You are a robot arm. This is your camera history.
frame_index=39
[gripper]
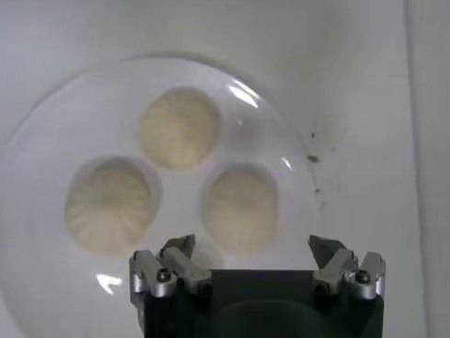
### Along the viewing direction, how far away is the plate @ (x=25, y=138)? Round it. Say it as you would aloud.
twenty-nine centimetres

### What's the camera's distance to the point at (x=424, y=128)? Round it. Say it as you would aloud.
forty centimetres

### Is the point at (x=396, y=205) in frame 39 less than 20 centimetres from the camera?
no

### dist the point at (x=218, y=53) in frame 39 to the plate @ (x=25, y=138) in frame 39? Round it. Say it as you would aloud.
twenty-two centimetres

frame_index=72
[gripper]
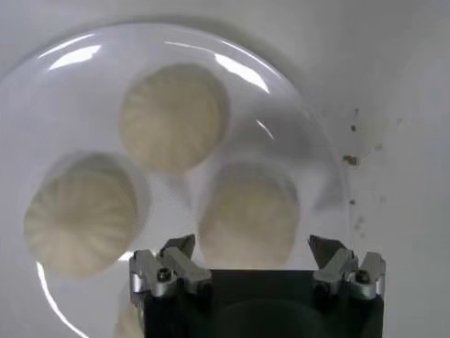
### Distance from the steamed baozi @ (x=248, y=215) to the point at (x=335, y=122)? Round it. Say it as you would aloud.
twelve centimetres

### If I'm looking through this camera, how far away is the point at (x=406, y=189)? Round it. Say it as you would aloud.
twenty-seven centimetres

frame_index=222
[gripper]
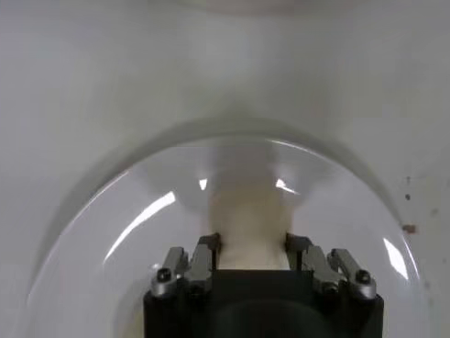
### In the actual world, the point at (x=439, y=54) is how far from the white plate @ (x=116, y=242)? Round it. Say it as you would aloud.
thirty-four centimetres

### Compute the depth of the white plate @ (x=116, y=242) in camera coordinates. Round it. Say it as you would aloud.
twenty-four centimetres

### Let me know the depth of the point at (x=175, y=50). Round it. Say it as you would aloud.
twenty-six centimetres

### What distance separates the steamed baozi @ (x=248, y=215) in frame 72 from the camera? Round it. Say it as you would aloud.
twenty-six centimetres

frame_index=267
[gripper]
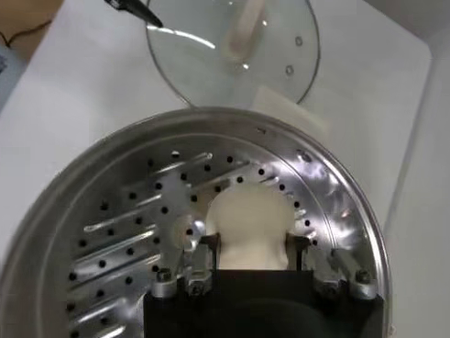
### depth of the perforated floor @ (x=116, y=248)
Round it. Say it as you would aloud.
twenty-seven centimetres

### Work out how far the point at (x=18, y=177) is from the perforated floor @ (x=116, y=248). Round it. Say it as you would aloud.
twenty-two centimetres

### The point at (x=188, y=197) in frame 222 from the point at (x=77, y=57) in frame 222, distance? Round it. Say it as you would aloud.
fifteen centimetres

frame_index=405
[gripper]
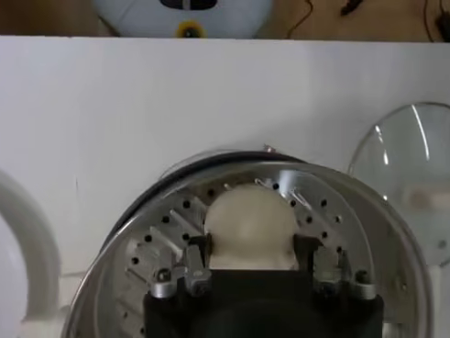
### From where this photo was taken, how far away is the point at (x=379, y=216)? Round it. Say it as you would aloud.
twenty-six centimetres

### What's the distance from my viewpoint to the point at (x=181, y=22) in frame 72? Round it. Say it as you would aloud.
twenty-seven centimetres

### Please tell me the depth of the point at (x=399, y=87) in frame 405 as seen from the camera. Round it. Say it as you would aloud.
forty-seven centimetres

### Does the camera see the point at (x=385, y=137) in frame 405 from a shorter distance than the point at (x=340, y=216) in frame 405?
no

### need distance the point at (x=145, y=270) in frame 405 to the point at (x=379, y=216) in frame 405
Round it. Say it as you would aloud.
twenty-one centimetres

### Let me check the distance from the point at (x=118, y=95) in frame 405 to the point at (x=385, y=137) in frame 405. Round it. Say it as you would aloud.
forty centimetres

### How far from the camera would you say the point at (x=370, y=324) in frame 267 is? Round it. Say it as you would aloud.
thirteen centimetres

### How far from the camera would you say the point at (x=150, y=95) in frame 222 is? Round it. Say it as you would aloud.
twenty-six centimetres

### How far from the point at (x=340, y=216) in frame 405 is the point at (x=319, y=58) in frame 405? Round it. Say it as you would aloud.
twenty-six centimetres

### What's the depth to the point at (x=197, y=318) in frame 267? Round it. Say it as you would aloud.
thirteen centimetres

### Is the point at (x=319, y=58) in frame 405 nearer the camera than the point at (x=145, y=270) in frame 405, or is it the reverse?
the point at (x=145, y=270) in frame 405

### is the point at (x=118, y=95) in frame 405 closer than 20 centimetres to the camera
no

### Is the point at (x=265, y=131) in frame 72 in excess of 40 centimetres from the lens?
no

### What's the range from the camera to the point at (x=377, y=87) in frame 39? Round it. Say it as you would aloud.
thirty-nine centimetres

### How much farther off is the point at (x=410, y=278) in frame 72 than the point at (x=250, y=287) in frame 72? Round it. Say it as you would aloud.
twelve centimetres

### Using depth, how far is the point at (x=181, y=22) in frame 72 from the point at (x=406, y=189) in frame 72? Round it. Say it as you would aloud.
twenty-five centimetres

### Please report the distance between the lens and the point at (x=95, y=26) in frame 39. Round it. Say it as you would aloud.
thirty-four centimetres

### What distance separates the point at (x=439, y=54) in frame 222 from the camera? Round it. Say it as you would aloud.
twenty-nine centimetres

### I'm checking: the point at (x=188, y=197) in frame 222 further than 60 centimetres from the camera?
no

